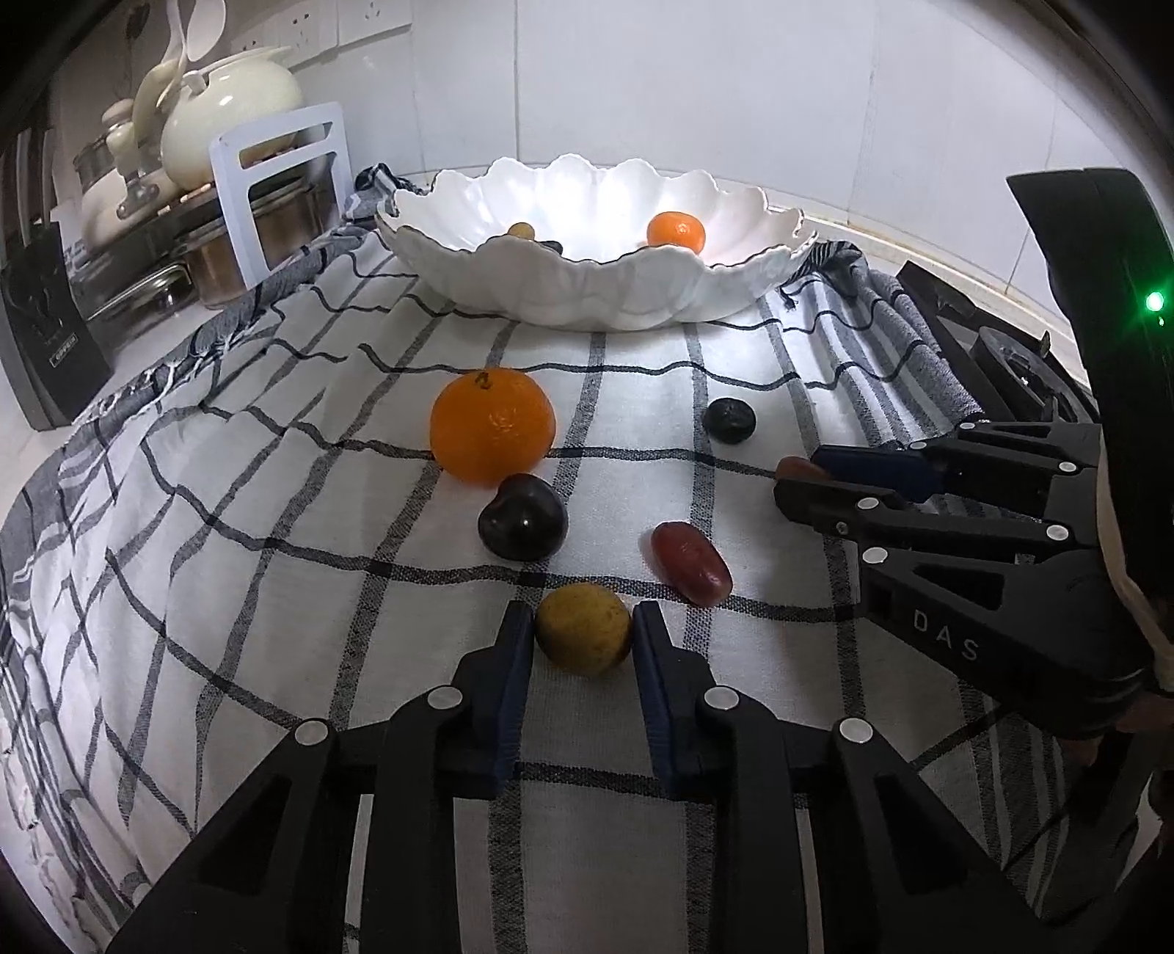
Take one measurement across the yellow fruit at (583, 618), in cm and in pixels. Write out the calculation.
Real span ≈ 2.5 cm
Opposite edges: (583, 583), (583, 676)
Span in pixels = 676 - 583 = 93 px
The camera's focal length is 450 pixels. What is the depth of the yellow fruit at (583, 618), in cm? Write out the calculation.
Depth = focal length * real span / span in pixels = 450 * 2.5 / 93 = 12.1 cm
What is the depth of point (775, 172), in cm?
33.1
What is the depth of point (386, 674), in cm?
12.4
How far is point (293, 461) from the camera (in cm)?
17.9
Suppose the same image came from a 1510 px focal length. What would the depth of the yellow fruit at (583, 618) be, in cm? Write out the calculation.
Depth = focal length * real span / span in pixels = 1510 * 2.5 / 93 = 40.6 cm
